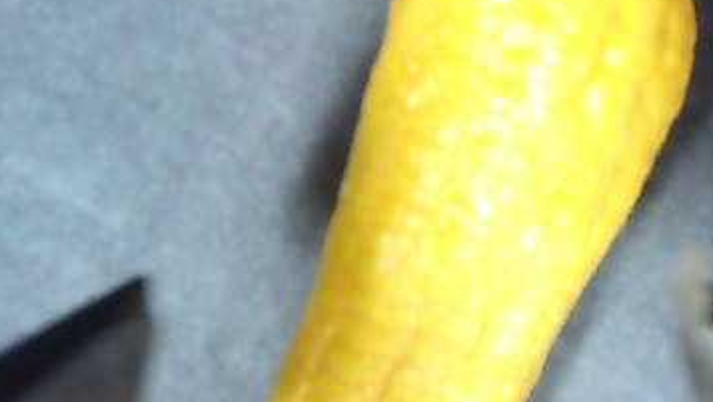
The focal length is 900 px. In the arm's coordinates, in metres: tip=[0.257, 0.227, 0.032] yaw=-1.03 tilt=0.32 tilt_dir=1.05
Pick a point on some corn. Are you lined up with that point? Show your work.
Corn: at (468, 253)
Going straight down, the gripper lands at: (422, 301)
Offset right in the picture ≈ 0.009 m
Offset up in the picture ≈ 0.012 m
Picture right, in the arm's axes = (cos(yaw), sin(yaw)) = (cos(-1.03), sin(-1.03)) = (0.515, -0.857)
Picture up, in the arm's axes = (-sin(yaw), cos(yaw)) = (0.857, 0.515)
Move = offset right · picture right + offset up · picture up = 0.009 · (0.515, -0.857) + 0.012 · (0.857, 0.515) = (0.015, -0.002) m
Target = tip + move = (0.257, 0.227) + (0.015, -0.002) = (0.272, 0.225) m
Distance to move = √(0.015² + (-0.002)²) = 0.015 m
Lined up (within 0.02 m)? 0.015 < 0.02, so yes
